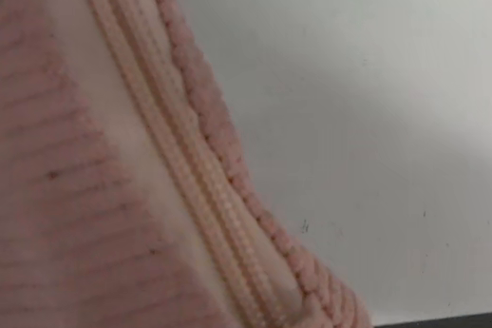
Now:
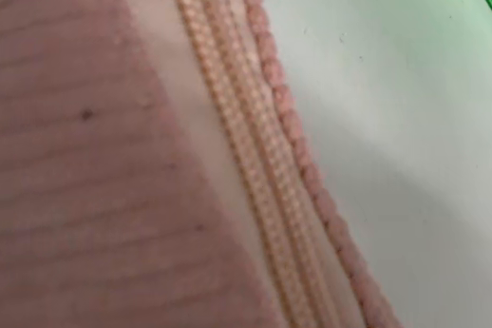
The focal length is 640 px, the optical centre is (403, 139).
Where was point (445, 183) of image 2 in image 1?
[393, 31]
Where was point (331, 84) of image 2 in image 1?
out of view
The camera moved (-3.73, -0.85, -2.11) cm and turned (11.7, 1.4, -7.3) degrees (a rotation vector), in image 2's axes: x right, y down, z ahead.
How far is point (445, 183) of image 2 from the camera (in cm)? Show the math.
In image 1: (393, 31)
Lens distortion: small, but non-square pixels can throw off triangulation
Depth ≈ 38.7 cm
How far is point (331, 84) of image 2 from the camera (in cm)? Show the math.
In image 1: out of view, so can't triangulate
Depth ≈ 29.9 cm
